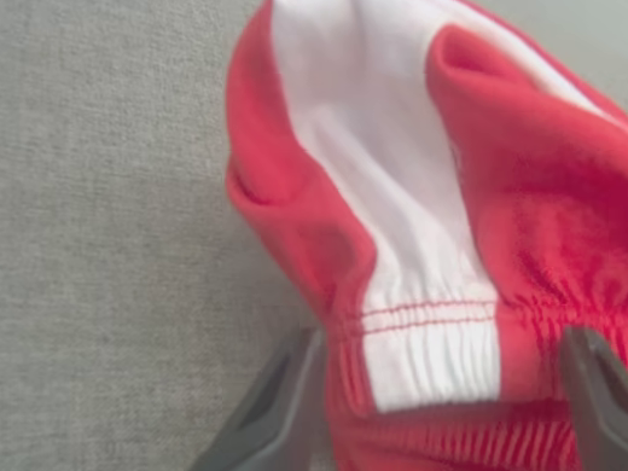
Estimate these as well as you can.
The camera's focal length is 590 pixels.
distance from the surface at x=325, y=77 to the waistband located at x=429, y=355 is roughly 5.2 cm
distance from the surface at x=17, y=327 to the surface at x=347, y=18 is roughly 9.2 cm
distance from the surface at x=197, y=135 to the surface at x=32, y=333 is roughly 7.4 cm
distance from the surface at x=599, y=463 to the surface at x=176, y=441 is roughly 9.2 cm
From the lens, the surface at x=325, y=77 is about 11.0 cm away.
